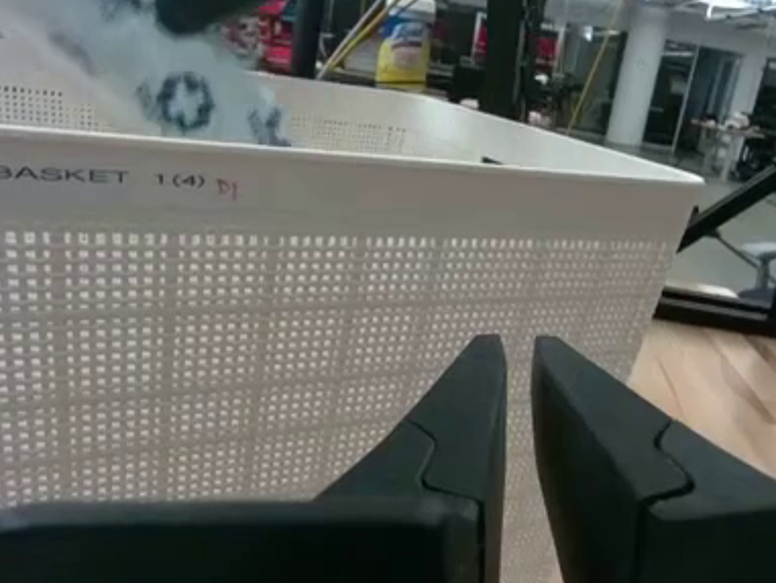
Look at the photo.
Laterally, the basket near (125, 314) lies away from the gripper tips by 9 centimetres to the left.
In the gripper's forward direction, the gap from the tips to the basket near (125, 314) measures 4 centimetres.
